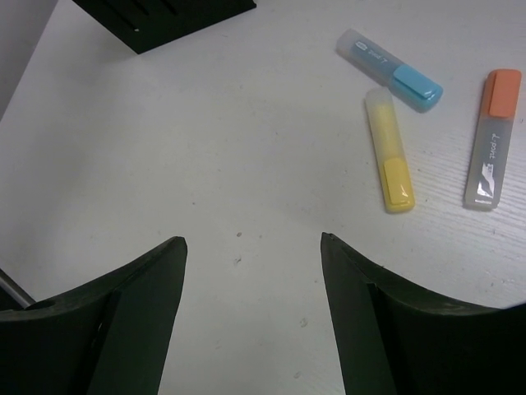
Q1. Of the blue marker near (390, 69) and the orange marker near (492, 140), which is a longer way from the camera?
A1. Looks like the blue marker.

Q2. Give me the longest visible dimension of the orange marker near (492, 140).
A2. 11.5 centimeters or so.

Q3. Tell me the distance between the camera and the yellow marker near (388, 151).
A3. Close to 28.7 centimeters.

